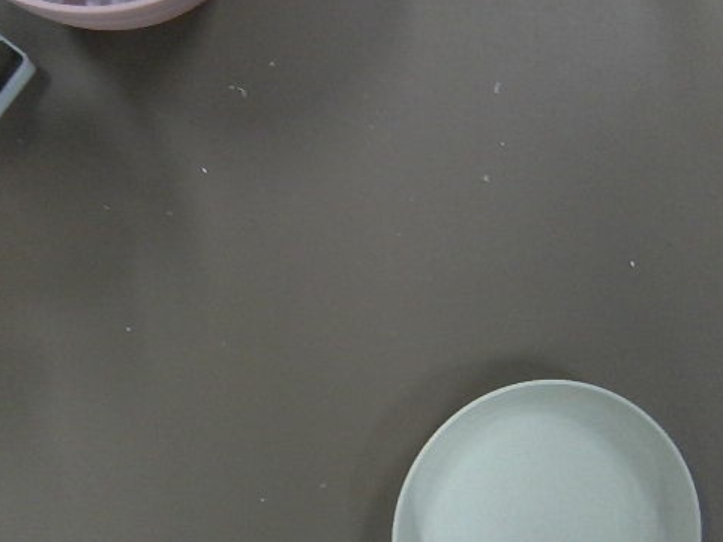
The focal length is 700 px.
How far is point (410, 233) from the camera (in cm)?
43.8
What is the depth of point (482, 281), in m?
0.439
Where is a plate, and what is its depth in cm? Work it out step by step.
Pixel: (548, 535)
Edges: (392, 536), (701, 536)
Size in pixels = 701 − 392 = 309 px
Actual size ≈ 18.8 cm
Depth = focal length × actual size ÷ size in pixels = 700 × 18.8 ÷ 309 = 42.6 cm
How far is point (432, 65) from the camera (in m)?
0.441
